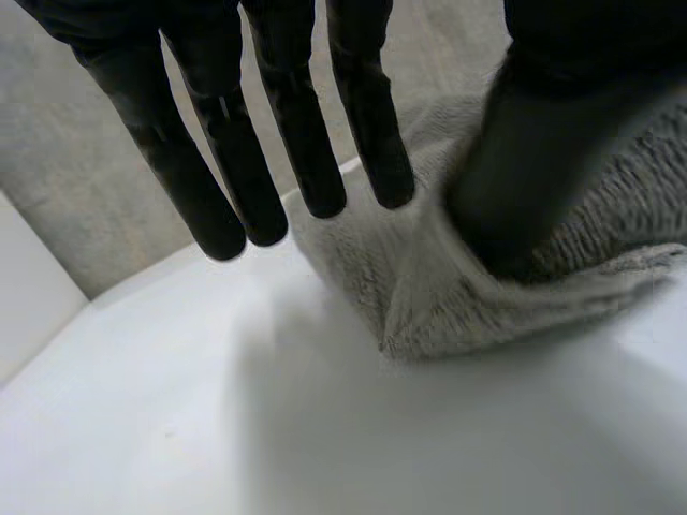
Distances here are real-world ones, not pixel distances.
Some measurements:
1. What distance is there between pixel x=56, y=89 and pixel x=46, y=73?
0.7 inches
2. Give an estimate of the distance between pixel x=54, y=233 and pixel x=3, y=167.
3.7 inches
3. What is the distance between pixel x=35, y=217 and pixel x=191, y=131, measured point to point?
8.9 inches
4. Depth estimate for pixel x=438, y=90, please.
22.7 inches
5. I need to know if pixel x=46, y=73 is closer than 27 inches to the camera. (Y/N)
Y
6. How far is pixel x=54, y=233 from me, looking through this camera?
21.3 inches
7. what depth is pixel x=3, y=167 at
20.1 inches
